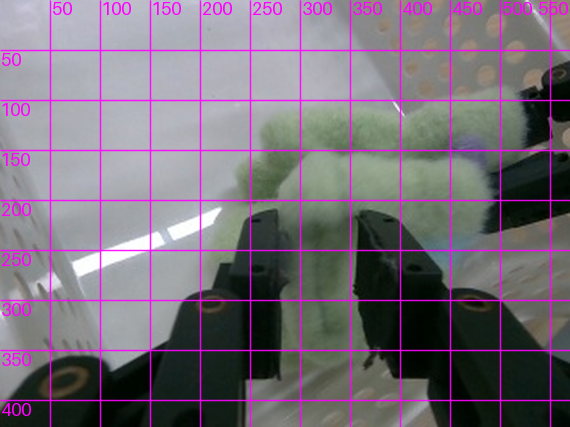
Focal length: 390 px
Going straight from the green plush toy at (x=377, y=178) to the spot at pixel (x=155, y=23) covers 152 millimeters.
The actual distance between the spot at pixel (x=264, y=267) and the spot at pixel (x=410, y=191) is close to 48 millimeters.
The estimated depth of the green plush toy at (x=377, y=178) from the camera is 98 millimeters.
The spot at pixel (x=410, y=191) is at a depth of 100 millimeters.
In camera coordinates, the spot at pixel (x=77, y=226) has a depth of 149 millimeters.
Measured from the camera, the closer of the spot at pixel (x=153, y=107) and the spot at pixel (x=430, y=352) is the spot at pixel (x=430, y=352).
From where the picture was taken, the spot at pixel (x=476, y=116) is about 117 millimeters away.
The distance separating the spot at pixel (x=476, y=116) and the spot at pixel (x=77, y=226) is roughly 146 millimeters.
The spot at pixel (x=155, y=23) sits 190 millimeters from the camera.
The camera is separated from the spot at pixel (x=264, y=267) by 73 millimeters.
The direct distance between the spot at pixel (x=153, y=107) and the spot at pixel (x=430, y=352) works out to 155 millimeters.
